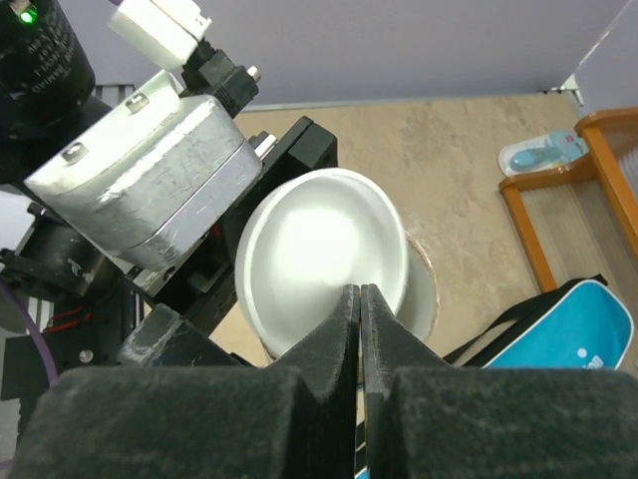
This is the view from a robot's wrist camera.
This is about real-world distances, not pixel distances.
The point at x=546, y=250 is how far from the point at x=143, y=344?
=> About 59.6cm.
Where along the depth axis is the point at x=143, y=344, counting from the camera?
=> About 14.2cm.
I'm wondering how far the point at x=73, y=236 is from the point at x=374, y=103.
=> About 46.7cm.
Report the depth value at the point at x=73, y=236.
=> About 41.7cm.
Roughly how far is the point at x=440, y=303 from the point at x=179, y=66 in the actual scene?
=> About 49.7cm.
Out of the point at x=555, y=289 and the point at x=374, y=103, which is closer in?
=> The point at x=555, y=289.
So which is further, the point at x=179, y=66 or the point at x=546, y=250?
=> The point at x=546, y=250.
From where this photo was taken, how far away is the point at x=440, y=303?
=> About 55.5cm.
